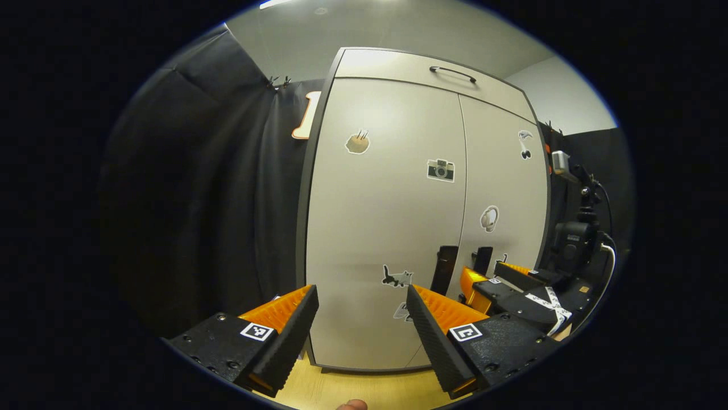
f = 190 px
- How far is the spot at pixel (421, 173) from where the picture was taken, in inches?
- Estimated at 10.7 in.
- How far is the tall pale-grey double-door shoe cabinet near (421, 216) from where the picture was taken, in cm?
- Roughly 27.3 cm from the viewpoint.
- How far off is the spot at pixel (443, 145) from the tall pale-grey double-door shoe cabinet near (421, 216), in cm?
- Around 14.3 cm.
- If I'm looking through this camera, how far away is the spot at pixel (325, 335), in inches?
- Depth: 11.2 in.
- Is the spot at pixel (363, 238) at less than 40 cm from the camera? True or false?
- True.
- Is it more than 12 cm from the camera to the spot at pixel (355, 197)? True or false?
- True.
